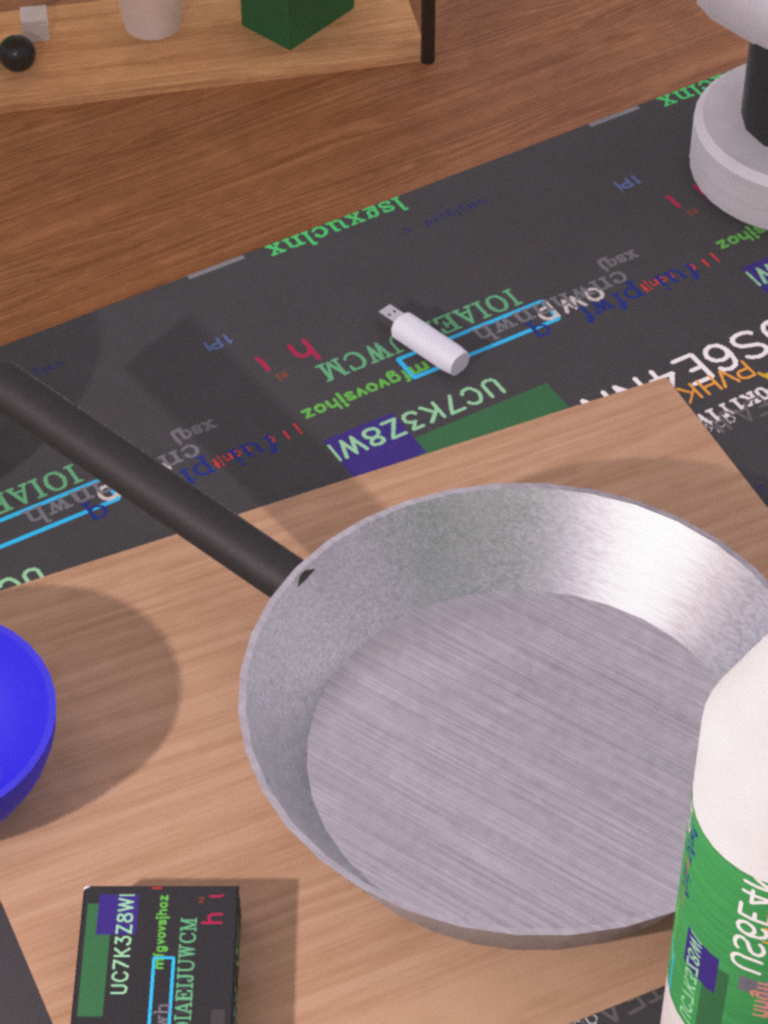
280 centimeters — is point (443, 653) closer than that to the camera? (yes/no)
Yes
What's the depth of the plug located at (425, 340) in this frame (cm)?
125 centimeters
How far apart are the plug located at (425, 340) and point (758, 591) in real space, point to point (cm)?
24 centimeters
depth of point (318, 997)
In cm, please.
100 centimeters
